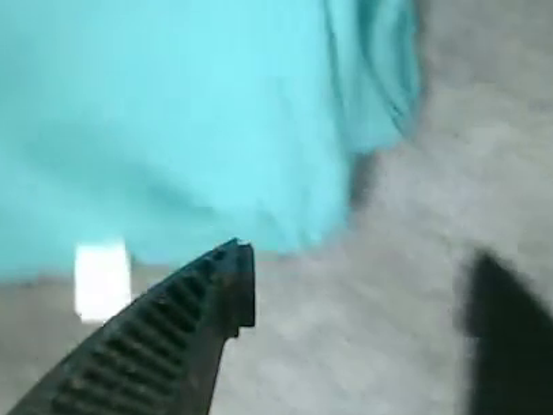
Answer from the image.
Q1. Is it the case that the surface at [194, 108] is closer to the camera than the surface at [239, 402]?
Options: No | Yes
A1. Yes

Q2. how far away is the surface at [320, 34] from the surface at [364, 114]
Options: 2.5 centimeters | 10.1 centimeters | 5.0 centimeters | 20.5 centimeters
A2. 2.5 centimeters

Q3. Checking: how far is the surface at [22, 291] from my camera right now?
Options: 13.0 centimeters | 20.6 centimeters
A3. 20.6 centimeters

